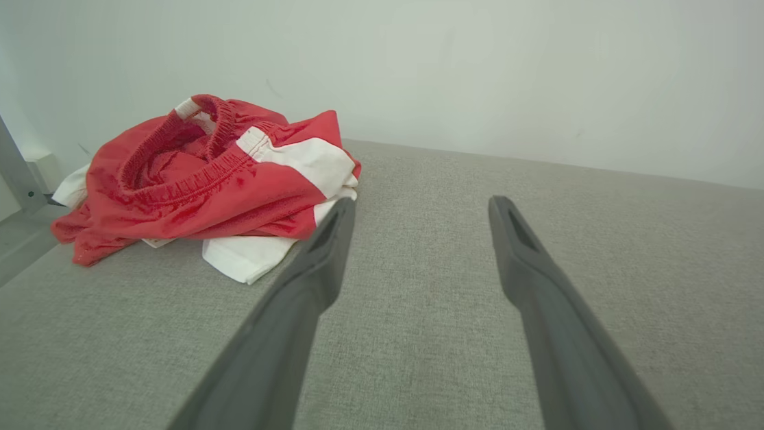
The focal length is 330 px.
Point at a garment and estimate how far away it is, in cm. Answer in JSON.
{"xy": [212, 176], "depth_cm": 26.9}
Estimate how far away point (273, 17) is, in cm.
56.8
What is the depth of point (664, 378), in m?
0.214
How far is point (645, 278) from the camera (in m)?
0.282
